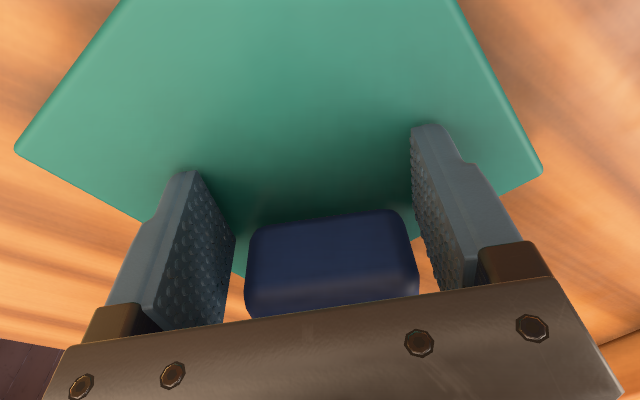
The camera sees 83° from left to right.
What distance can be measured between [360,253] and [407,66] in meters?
0.059

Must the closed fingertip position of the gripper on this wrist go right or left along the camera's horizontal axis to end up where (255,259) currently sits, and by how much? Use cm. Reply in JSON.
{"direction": "left", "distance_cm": 2.0}

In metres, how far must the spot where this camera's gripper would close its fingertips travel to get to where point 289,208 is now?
0.013

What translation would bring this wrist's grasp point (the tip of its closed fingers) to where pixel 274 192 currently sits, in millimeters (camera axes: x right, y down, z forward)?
(-14, 1, 0)

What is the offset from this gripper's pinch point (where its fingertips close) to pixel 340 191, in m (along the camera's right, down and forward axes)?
(0.010, 0.001, 0.001)

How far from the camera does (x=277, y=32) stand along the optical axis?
93 millimetres

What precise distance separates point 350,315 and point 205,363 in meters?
0.027

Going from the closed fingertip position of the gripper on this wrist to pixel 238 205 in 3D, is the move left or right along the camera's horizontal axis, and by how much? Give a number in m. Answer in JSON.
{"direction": "left", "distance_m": 0.028}

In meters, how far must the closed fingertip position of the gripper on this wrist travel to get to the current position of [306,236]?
0.017

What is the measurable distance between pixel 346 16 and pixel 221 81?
0.038m

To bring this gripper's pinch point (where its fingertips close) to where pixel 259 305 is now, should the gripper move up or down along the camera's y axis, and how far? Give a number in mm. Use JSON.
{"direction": "down", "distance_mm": 38}

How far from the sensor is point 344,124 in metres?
0.113

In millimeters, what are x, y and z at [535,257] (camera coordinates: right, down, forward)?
(43, 11, 72)

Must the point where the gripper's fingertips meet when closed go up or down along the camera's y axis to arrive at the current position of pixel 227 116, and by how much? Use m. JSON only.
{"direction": "up", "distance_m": 0.022}

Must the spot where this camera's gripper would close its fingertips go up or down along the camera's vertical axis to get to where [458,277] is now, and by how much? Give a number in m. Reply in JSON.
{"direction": "down", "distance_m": 0.022}

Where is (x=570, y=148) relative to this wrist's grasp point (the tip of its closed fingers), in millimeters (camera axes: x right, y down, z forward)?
(104, -17, 15)

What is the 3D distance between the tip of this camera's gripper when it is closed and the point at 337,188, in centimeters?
0.9

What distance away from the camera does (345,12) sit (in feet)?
0.297

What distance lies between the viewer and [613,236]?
18.8 cm

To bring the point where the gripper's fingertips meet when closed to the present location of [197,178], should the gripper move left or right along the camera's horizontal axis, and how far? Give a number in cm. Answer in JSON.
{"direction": "left", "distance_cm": 3.8}
